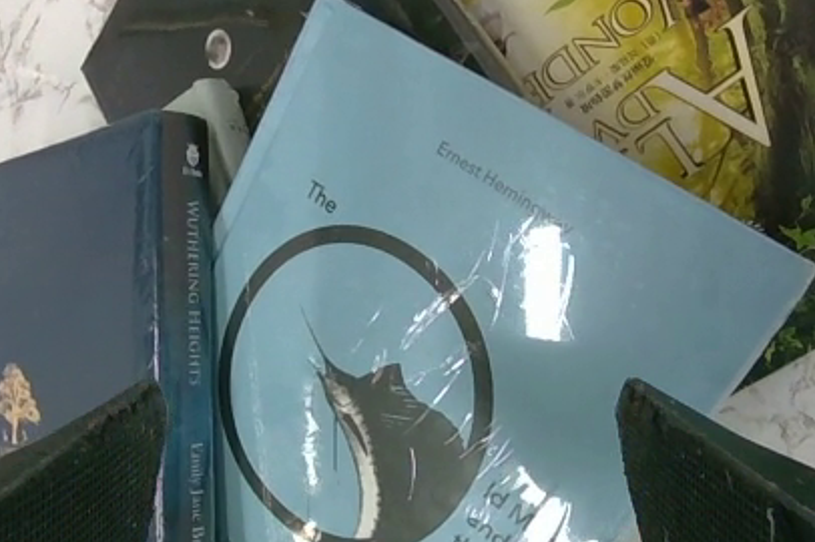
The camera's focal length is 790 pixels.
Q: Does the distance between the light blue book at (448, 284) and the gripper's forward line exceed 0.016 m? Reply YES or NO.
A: YES.
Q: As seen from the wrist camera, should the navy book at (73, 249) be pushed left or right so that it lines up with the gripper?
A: Right.
